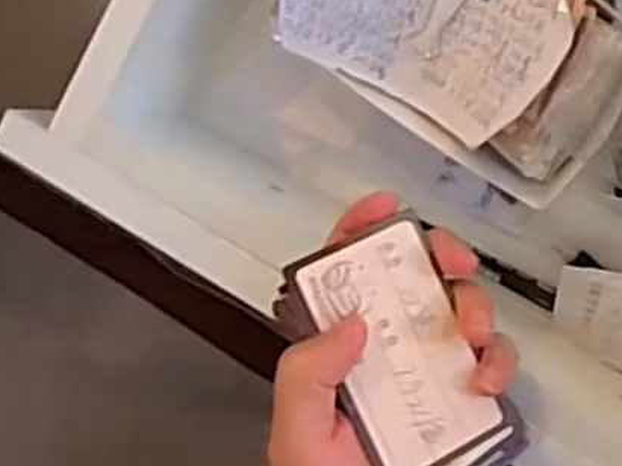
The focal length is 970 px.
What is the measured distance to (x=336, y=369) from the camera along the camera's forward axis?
346 millimetres

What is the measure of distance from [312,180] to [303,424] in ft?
0.56

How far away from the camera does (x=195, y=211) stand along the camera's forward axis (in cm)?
41.6

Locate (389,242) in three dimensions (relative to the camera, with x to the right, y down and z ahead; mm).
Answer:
(30, 4, 365)

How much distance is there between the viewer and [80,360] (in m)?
1.24

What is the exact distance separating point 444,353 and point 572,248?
0.12 metres

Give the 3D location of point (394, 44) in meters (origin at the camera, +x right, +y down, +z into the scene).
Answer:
(0.038, -0.085, 0.434)

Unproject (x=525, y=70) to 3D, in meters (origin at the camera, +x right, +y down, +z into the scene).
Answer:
(0.089, -0.067, 0.392)

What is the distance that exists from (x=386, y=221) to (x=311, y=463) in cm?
8.9

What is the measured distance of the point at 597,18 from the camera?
37.6cm

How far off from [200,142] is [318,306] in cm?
14.7

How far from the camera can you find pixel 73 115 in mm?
443

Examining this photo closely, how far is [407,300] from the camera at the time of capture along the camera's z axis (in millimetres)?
363

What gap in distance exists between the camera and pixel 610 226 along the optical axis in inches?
17.40

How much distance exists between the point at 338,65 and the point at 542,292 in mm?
144

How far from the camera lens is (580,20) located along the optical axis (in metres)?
0.38

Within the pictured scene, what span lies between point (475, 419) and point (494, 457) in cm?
1.8

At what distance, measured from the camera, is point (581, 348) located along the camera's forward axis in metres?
0.45
